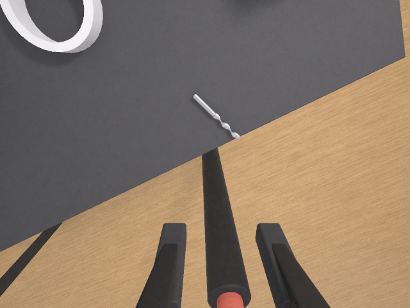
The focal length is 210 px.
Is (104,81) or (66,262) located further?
(66,262)

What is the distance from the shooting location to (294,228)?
5.233 ft

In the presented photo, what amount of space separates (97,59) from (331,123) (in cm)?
135.3

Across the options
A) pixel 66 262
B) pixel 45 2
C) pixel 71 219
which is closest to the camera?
pixel 45 2

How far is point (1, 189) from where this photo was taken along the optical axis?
333 millimetres

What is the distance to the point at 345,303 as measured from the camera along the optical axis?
1.983 metres

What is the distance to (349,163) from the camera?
1384 mm

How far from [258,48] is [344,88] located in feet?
3.930

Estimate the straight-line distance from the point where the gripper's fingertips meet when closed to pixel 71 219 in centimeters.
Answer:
175.1

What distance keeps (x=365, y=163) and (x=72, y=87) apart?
166.3cm

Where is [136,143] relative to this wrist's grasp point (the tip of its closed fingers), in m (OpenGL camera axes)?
(-0.108, 0.052, -0.209)

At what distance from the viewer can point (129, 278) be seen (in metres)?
1.760

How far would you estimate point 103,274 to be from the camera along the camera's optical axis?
1.730 m

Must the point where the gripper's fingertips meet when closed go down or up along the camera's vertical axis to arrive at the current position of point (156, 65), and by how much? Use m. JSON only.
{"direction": "up", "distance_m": 0.148}

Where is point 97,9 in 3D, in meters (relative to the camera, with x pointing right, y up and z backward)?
(-0.118, 0.158, -0.232)

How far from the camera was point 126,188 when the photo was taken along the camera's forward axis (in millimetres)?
339

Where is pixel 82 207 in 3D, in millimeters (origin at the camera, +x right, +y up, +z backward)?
(-204, -90, -352)

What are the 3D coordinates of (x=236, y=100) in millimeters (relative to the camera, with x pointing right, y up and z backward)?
(43, 72, -289)

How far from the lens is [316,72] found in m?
0.277

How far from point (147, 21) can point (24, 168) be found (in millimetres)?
281

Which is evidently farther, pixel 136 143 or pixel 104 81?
pixel 136 143

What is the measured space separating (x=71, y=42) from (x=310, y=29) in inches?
10.99

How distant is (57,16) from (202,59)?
173mm

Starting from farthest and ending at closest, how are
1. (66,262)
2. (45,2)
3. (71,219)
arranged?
(66,262), (71,219), (45,2)

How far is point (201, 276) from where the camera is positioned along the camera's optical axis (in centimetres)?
177.4

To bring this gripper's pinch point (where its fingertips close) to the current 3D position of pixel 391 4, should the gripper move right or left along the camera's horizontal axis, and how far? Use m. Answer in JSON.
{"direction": "right", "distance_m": 0.213}

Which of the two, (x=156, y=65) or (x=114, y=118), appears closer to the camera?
(x=156, y=65)
